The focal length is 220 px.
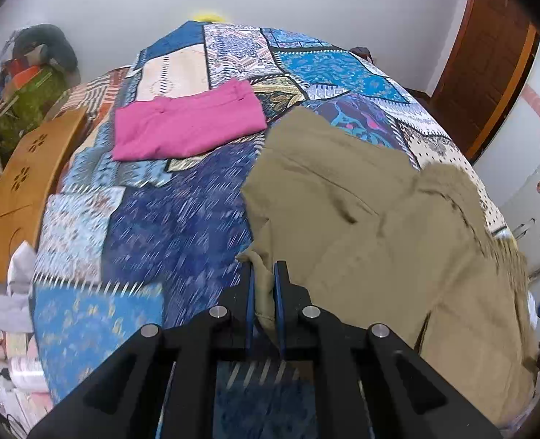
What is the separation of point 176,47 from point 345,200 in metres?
0.595

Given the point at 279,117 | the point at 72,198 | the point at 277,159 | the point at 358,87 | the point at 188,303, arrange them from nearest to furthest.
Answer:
the point at 188,303, the point at 277,159, the point at 72,198, the point at 279,117, the point at 358,87

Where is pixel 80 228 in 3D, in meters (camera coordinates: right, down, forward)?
(-0.226, 0.013, 0.196)

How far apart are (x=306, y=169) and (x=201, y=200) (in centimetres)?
10.1

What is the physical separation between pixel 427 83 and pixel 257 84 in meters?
2.336

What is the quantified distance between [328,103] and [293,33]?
487mm

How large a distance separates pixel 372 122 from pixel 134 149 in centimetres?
35.6

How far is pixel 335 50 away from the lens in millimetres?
477

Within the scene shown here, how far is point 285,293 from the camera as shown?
0.283ft

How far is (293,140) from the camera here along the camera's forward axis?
0.184 metres

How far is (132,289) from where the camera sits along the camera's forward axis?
0.181m

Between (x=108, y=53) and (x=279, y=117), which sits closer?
(x=279, y=117)

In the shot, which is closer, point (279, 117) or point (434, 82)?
point (279, 117)

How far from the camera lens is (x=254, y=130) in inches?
12.03

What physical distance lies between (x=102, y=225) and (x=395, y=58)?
216.5cm

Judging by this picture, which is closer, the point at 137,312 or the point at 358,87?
the point at 137,312

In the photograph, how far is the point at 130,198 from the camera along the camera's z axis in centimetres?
23.7

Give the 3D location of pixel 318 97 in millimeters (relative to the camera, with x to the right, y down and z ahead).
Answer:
(77, -190, 307)

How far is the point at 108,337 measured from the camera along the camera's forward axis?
0.499 feet

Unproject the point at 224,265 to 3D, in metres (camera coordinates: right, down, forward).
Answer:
(-0.032, 0.033, 0.154)

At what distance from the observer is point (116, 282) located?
18.1 cm

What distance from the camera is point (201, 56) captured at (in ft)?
1.363

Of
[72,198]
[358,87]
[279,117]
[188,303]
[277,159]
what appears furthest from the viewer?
[358,87]
